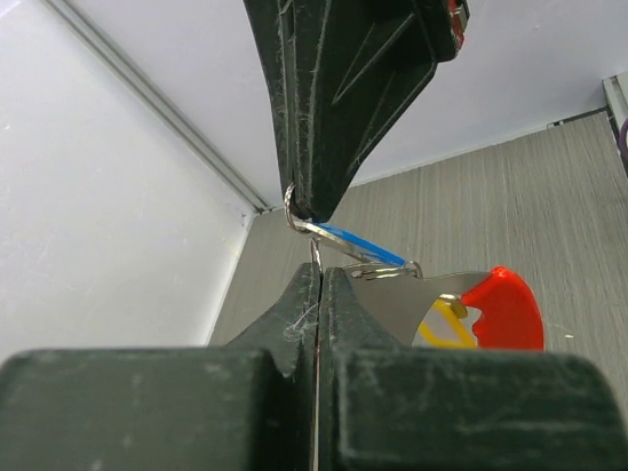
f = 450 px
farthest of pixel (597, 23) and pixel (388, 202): pixel (388, 202)
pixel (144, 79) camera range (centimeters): 84
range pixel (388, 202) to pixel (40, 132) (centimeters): 57
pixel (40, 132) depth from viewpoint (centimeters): 69
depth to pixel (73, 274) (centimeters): 70
